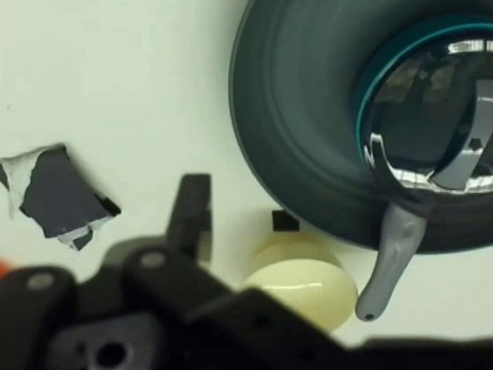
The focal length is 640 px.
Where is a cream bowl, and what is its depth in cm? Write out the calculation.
Position in the image: (308, 287)
Opposite edges: (258, 250), (355, 303)
Size in the image = sqrt((355 - 258)**2 + (303 - 250)**2) = 111 px
True size ~ 7.4 cm
Depth = focal length * true size / size in the image = 640 * 7.4 / 111 = 42.7 cm
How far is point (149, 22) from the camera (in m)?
0.35
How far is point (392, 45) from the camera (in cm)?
33.6
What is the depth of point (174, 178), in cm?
41.0
